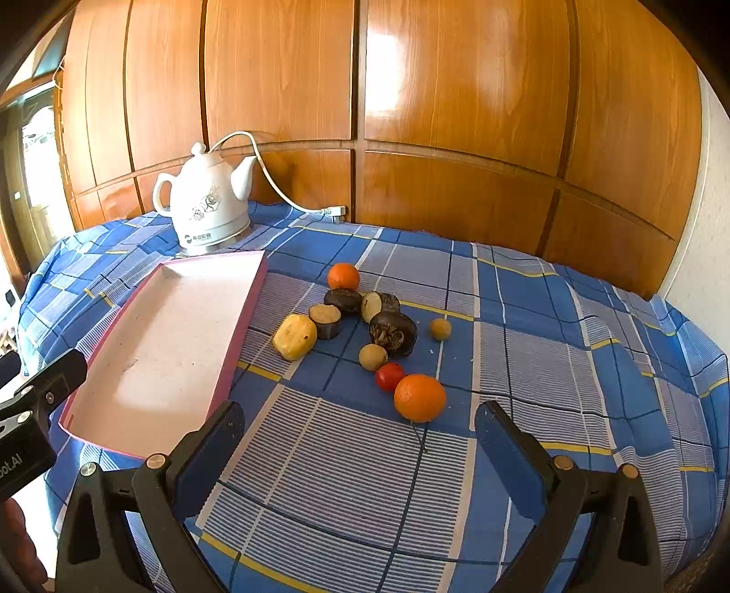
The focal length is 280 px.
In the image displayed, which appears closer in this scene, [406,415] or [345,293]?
[406,415]

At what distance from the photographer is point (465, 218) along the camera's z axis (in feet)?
1.599

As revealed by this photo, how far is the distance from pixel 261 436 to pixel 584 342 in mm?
402

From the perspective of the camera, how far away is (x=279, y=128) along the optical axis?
0.461 metres

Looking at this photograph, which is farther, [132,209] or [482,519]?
[132,209]

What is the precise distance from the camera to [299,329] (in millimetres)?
265

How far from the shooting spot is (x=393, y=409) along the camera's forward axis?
0.232 meters

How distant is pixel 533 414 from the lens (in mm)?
221

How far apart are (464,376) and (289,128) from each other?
541 millimetres

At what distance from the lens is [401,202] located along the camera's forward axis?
50.8 centimetres

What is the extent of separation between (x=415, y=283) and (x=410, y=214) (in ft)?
0.684

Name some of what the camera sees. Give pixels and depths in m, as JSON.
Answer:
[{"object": "wood-panelled wall", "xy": [456, 91], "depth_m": 0.337}, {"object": "dark wrinkled fruit", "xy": [394, 335], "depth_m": 0.259}, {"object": "small red tomato", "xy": [390, 375], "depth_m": 0.238}, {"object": "smaller orange", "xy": [343, 276], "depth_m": 0.334}, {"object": "blue checked cloth", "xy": [524, 319], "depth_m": 0.326}]

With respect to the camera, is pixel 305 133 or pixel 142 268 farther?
pixel 305 133

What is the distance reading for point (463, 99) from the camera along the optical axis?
34.3 cm

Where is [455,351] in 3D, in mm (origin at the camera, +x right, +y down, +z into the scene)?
(103, 35, 287)

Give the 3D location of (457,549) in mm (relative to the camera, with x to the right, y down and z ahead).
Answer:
(67, 159, 135)

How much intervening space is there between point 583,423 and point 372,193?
0.513 m

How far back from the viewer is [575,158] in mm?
333
